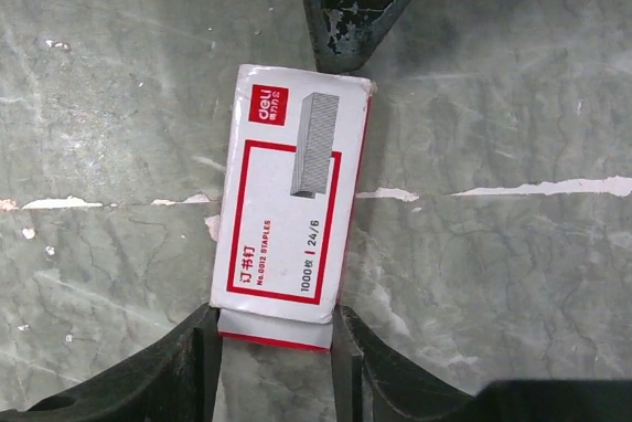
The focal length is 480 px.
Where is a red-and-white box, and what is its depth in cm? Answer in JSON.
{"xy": [301, 109], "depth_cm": 13.2}
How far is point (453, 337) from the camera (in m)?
0.154
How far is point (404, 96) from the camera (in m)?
0.147
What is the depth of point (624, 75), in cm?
14.6
